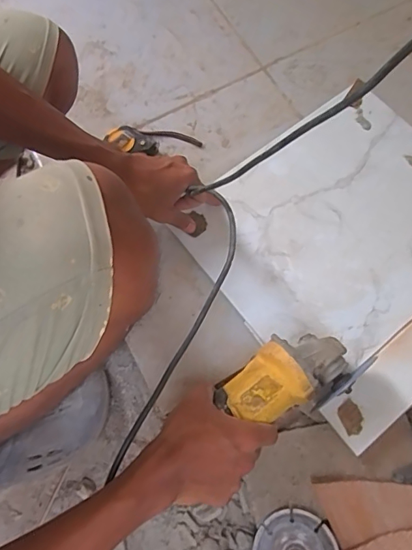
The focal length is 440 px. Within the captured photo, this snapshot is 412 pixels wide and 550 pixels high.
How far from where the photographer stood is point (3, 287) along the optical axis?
0.819 feet

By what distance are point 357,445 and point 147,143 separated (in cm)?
50.5

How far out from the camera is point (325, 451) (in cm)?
58.2

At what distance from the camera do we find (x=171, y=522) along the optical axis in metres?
0.579

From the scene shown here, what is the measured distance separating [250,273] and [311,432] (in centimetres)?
22.3

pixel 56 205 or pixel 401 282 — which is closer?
pixel 56 205

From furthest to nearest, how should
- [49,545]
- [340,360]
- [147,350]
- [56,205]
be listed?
1. [147,350]
2. [340,360]
3. [49,545]
4. [56,205]

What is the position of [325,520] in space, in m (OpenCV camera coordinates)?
(0.143, 0.291, 0.546)

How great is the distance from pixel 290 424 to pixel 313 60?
1.910ft

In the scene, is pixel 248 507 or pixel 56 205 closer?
pixel 56 205

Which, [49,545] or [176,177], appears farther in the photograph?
[176,177]

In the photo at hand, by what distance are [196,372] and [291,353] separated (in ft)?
0.494

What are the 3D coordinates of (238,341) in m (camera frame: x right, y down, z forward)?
(0.044, 0.089, 0.604)

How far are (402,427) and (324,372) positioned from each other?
17.8 centimetres

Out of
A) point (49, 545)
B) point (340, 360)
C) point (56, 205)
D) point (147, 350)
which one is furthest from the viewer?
point (147, 350)

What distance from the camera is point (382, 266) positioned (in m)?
0.609

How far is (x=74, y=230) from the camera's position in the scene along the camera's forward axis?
0.833ft

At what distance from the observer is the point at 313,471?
1.870ft

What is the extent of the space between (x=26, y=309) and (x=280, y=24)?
73.7 centimetres

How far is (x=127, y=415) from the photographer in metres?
0.617

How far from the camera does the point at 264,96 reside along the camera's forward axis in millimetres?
724

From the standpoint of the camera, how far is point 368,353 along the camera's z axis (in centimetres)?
58.0

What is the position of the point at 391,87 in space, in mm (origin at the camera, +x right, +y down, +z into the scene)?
(326, -330, 751)
